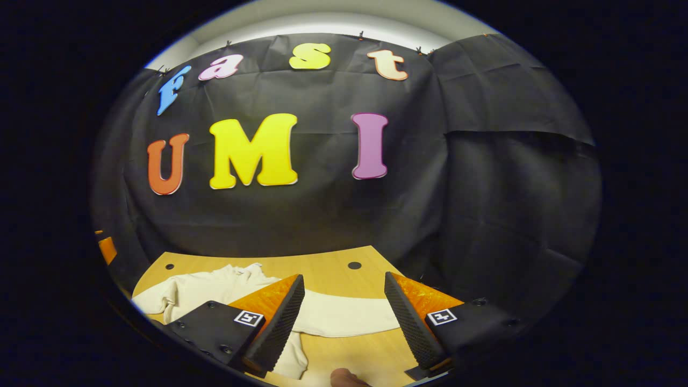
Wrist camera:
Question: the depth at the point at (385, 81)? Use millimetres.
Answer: ~659 mm

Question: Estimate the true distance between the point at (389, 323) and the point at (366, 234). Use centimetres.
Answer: ~50 cm

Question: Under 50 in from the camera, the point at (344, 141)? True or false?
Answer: true

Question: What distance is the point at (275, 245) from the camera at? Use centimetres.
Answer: ~67 cm

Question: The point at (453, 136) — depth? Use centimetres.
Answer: ~69 cm

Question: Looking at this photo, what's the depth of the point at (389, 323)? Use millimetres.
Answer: ~321 mm

